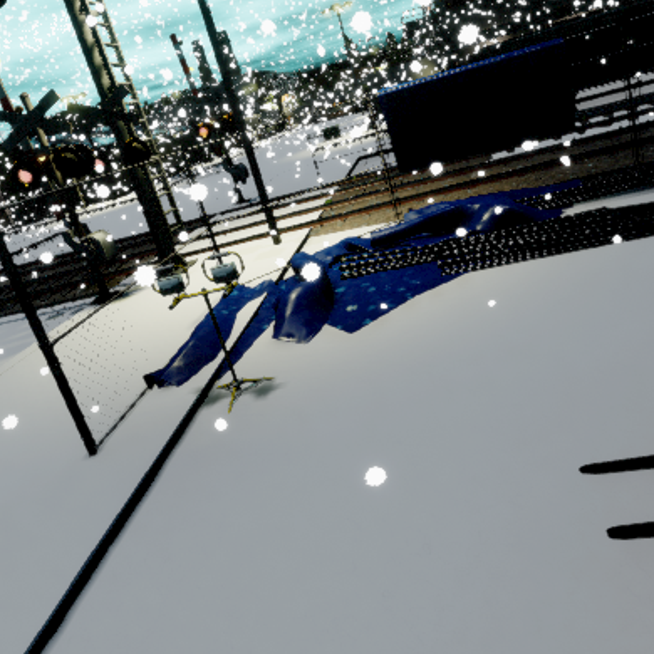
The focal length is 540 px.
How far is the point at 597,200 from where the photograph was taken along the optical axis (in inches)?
413

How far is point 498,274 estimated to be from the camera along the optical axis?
27.8 feet

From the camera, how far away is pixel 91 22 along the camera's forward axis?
7853 mm

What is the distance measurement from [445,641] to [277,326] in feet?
18.0

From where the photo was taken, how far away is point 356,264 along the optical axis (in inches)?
397

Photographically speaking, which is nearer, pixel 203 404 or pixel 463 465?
pixel 463 465

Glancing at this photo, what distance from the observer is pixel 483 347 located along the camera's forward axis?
655cm

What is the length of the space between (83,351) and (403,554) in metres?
8.01

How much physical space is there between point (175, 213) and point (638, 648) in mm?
13275

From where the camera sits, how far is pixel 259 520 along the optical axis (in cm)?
497

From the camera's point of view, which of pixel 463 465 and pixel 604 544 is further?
pixel 463 465

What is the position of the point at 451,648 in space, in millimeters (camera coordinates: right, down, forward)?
(744, 1883, 3514)

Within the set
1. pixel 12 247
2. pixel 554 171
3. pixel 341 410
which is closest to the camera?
pixel 341 410

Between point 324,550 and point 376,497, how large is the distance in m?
0.64

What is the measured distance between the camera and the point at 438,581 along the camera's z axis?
155 inches

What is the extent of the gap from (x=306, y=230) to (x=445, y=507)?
10996mm

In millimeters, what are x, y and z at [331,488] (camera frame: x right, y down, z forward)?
(34, 1413, 5066)

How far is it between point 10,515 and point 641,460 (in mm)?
5958

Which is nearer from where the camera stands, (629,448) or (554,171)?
(629,448)

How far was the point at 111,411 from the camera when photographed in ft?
24.5

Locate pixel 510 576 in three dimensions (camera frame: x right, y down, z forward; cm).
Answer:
(121, 161, 381)

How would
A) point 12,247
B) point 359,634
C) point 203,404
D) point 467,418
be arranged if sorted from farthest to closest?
point 12,247 > point 203,404 > point 467,418 > point 359,634

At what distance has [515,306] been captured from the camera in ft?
24.0
